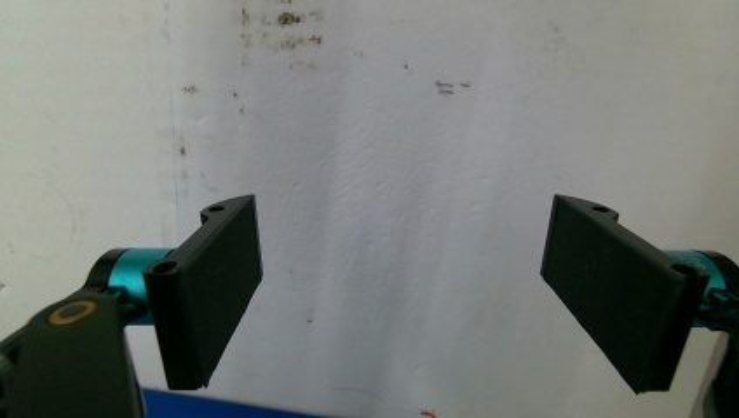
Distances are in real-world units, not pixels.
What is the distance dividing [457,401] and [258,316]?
128 millimetres

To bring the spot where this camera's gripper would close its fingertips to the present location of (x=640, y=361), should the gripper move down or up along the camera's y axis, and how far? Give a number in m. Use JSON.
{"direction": "down", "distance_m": 0.022}

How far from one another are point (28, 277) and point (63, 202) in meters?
0.06

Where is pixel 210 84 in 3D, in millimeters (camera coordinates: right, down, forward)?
(-80, -62, 188)

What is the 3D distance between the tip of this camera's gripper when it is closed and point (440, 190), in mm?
86

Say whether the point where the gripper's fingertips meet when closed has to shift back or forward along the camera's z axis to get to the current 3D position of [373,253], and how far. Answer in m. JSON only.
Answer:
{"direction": "forward", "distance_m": 0.091}

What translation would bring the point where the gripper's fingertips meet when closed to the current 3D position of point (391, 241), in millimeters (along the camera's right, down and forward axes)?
(2, 10, 89)

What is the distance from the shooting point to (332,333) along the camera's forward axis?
218 millimetres

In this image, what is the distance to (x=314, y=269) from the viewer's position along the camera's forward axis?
20.9 centimetres

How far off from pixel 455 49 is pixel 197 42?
0.12m

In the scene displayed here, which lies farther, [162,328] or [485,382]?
[485,382]

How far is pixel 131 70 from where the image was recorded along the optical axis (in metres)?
0.19

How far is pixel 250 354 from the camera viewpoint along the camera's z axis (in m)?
0.23

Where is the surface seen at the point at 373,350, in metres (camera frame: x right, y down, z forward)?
(0.002, 0.082, 0.219)

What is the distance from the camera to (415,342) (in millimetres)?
216

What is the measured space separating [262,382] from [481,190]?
17.2 centimetres

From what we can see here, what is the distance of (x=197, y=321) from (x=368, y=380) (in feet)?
0.57

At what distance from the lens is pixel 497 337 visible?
8.35 inches

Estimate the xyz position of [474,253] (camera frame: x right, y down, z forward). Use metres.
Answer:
(0.056, 0.024, 0.201)

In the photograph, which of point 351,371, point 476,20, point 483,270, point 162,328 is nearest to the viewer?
point 162,328

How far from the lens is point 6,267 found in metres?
0.22

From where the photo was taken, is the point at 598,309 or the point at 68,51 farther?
the point at 68,51

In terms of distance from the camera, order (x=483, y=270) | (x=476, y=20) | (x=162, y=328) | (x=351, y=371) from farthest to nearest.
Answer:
(x=351, y=371), (x=483, y=270), (x=476, y=20), (x=162, y=328)

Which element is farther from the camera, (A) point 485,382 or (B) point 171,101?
(A) point 485,382

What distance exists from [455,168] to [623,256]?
117mm

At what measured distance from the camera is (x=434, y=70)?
0.18 metres

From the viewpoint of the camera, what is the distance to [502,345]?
0.21 m
